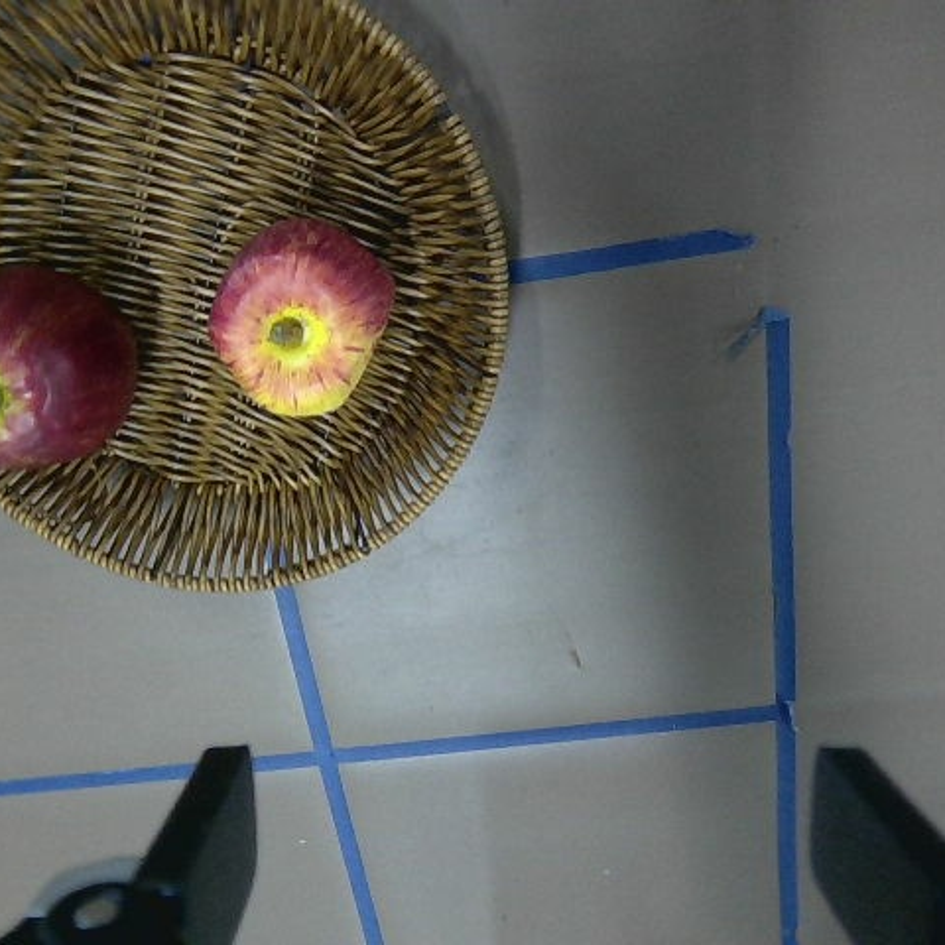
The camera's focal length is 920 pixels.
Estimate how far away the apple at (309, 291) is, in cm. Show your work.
True span ≈ 7.1 cm
Opposite edges: (256, 399), (341, 229)
Apparent span = √((341 - 256)² + (399 - 229)²) = 190 px
Depth = focal length × true span / apparent span = 920 × 7.1 / 190 = 34.4 cm
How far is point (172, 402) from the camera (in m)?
0.41
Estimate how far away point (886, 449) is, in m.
0.41
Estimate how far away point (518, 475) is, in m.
0.43
